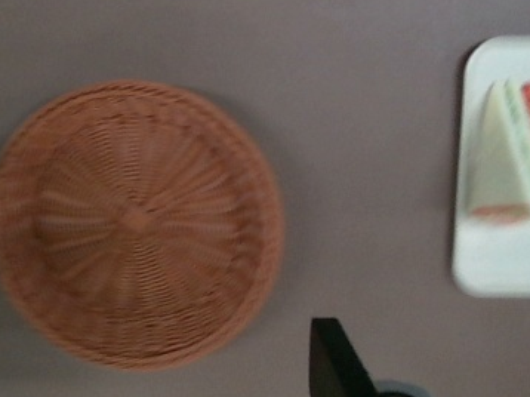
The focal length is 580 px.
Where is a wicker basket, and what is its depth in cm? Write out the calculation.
Position in the image: (135, 211)
Opposite edges: (30, 119), (239, 329)
Span in the image = √((239 - 30)² + (329 - 119)²) = 296 px
Actual span ≈ 29.1 cm
Distance from the camera = focal length × actual span / span in the image = 580 × 29.1 / 296 = 57.0 cm
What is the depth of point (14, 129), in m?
0.605
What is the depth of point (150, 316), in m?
0.604
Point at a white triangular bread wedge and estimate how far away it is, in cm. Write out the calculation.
Position in the image: (520, 178)
Opposite edges: (522, 85), (522, 218)
Span in the image = 218 - 85 = 133 px
Actual span ≈ 13.4 cm
Distance from the camera = focal length × actual span / span in the image = 580 × 13.4 / 133 = 58.4 cm
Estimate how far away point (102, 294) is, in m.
0.610
